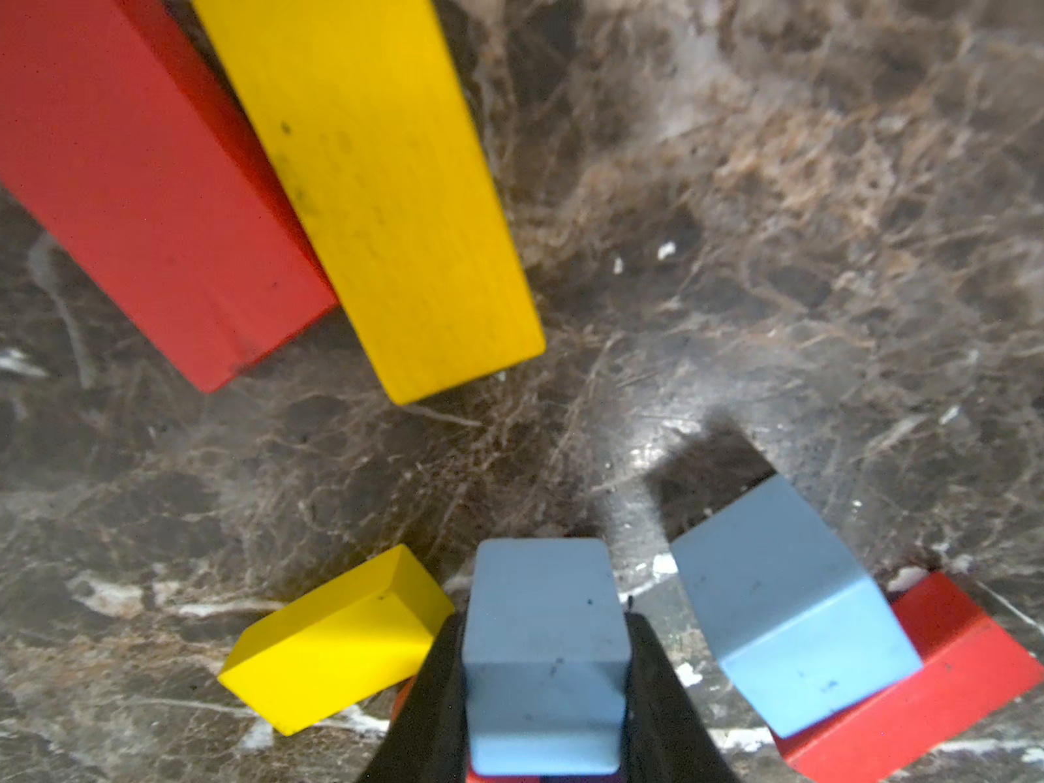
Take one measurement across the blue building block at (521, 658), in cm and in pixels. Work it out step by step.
Real size ~ 3.0 cm
Edges: (461, 659), (628, 657)
Size in the image = sqrt((628 - 461)**2 + (659 - 657)**2) = 167 px
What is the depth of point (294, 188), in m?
0.063
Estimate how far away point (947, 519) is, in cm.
10.6
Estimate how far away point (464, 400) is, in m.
0.092
